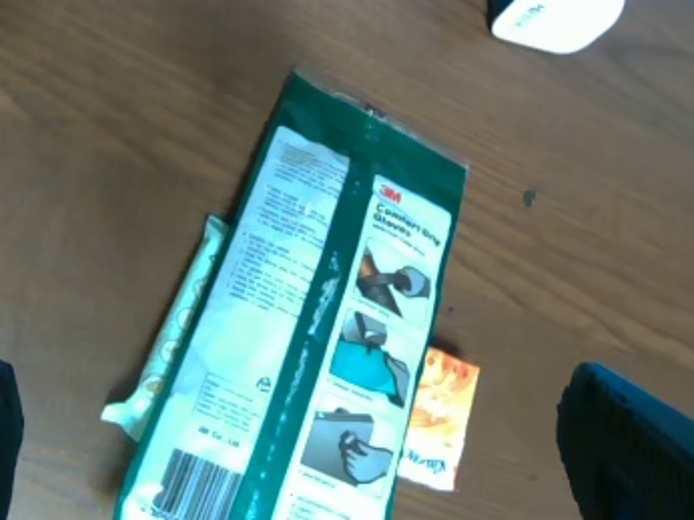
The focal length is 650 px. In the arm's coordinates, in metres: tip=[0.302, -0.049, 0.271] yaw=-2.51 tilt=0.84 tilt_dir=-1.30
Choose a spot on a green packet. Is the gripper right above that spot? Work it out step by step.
Green packet: at (269, 448)
Spot straight below the gripper: (84, 379)
Offset right in the image ≈ 0.087 m
Offset up in the image ≈ -0.032 m
Image right, in the arm's axes = (cos(yaw), sin(yaw)) = (cos(-2.51), sin(-2.51)) = (-0.807, -0.590)
Image up, in the arm's axes = (-sin(yaw), cos(yaw)) = (0.590, -0.807)
Move = offset right × image right + offset up × image up = 0.087 × (-0.807, -0.590) + (-0.032) × (0.590, -0.807) = (-0.089, -0.026) m
Goal = tip + move = (0.302, -0.049) + (-0.089, -0.026) = (0.213, -0.075) m
Distance to move = √((-0.089)² + (-0.026)²) = 0.093 m
Lined up (within 0.02 m)? 0.093 ≥ 0.02, so no
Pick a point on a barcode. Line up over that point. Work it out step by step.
Barcode: at (197, 484)
Spot straight below the gripper: (84, 379)
Offset right in the image ≈ 0.051 m
Offset up in the image ≈ -0.047 m
Image right, in the arm's axes = (cos(yaw), sin(yaw)) = (cos(-2.51), sin(-2.51)) = (-0.807, -0.590)
Image up, in the arm's axes = (-sin(yaw), cos(yaw)) = (0.590, -0.807)
Move = offset right × image right + offset up × image up = 0.051 × (-0.807, -0.590) + (-0.047) × (0.590, -0.807) = (-0.069, 0.008) m
Goal = tip + move = (0.302, -0.049) + (-0.069, 0.008) = (0.233, -0.041) m
Distance to move = √((-0.069)² + 0.008²) = 0.069 m
Already lined up (within 0.02 m)? 0.069 ≥ 0.02, so no
